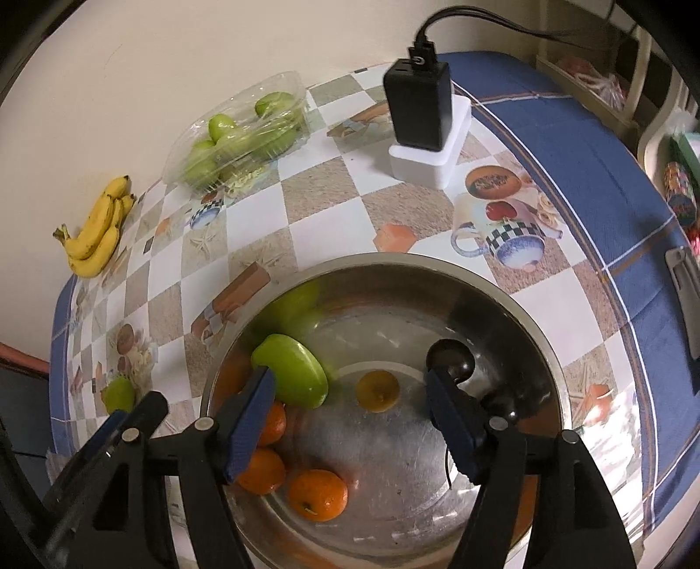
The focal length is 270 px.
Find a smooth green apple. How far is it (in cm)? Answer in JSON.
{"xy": [290, 372], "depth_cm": 15.4}
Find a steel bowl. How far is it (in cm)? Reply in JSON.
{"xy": [519, 319], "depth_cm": 12.4}
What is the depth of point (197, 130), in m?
0.277
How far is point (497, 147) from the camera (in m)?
0.196
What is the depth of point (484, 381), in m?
0.147
